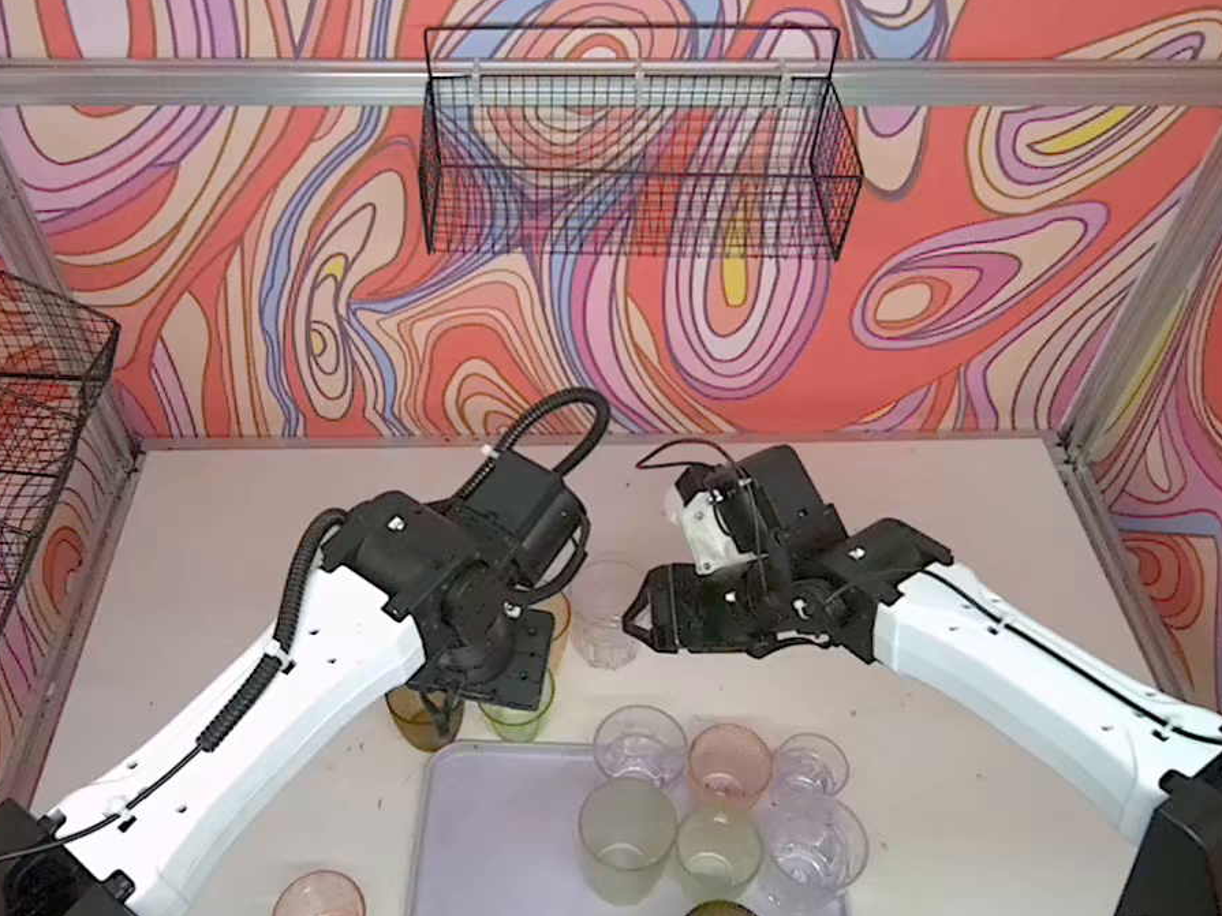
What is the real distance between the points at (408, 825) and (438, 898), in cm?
7.5
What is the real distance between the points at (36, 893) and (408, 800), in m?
0.48
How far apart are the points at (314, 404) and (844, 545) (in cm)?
78.0
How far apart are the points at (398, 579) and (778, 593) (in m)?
0.27
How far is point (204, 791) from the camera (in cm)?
44.5
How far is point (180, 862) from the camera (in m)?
0.44
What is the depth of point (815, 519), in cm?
66.7
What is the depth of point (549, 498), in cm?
60.1
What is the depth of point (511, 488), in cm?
59.4
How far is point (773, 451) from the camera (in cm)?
66.9
